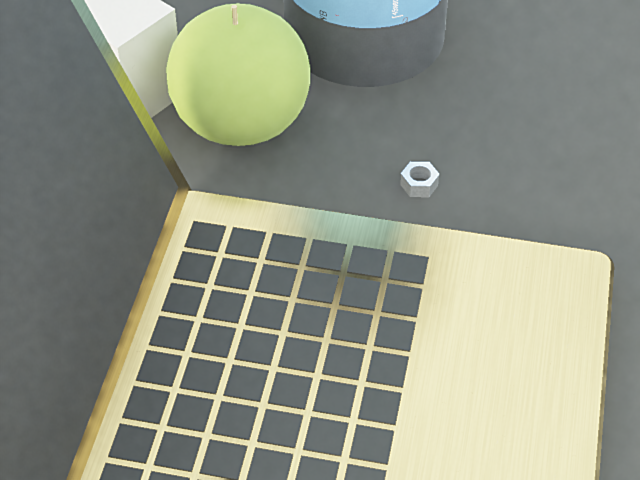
> Is the nut located at (419, 172) further back in the scene than the point at (70, 95)?
yes
> How far does the point at (89, 165) lie from the point of view of this shot? Measure in m. Just the number.
0.536
> Estimate the camera's range to the point at (180, 22). Measure in m. Just the number.
0.718
